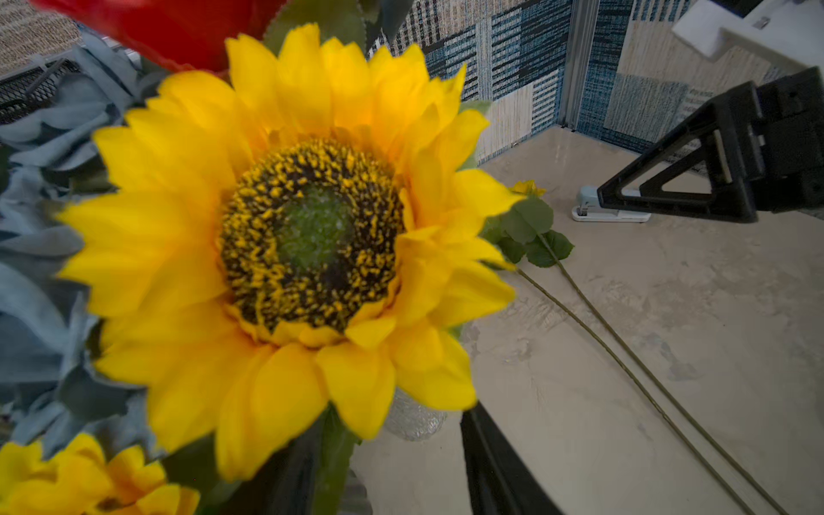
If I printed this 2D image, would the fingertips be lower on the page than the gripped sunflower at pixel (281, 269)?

Yes.

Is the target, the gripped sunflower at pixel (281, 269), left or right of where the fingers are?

Hmm, left.

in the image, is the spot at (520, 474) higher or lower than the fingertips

The spot at (520, 474) is lower in the image.

